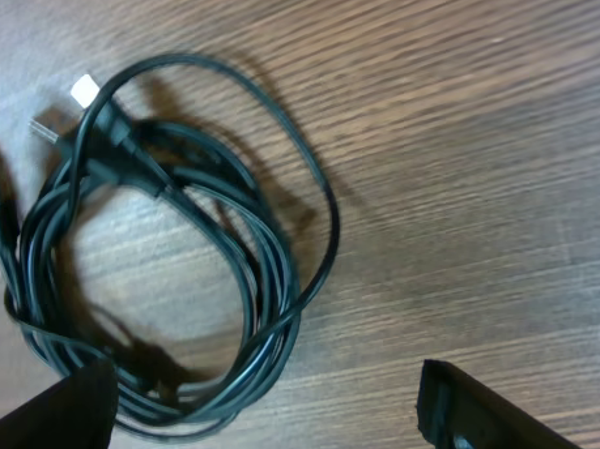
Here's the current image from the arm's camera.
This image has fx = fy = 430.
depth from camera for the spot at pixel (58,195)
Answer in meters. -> 0.155
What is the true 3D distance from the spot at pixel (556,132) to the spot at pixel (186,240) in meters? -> 0.134
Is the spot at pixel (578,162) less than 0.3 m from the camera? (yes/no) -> yes
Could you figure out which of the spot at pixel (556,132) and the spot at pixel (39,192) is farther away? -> spot at pixel (39,192)
